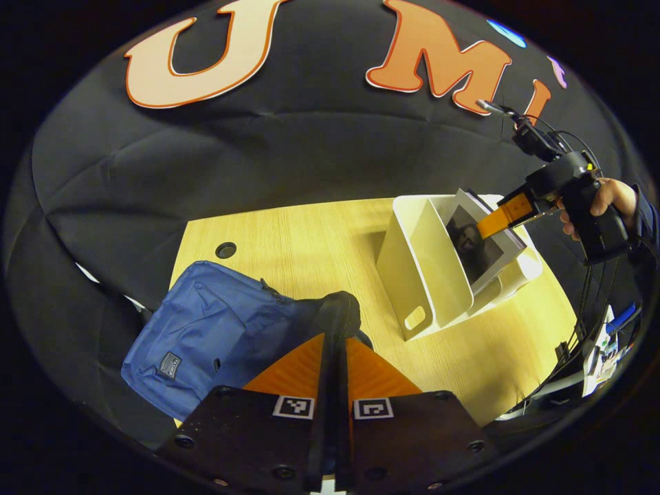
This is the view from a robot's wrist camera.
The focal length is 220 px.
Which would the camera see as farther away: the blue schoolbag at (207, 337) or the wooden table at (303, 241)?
The wooden table is further away.
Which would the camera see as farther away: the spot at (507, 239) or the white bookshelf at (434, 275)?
The white bookshelf at (434, 275) is further away.
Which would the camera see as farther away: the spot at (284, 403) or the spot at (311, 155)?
The spot at (311, 155) is further away.
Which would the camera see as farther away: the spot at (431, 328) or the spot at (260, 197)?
The spot at (260, 197) is further away.
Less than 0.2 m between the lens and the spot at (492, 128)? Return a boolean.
False
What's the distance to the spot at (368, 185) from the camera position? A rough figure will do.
Its depth is about 0.62 m.
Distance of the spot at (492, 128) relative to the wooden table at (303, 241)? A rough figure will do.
It comes to 0.68 m.
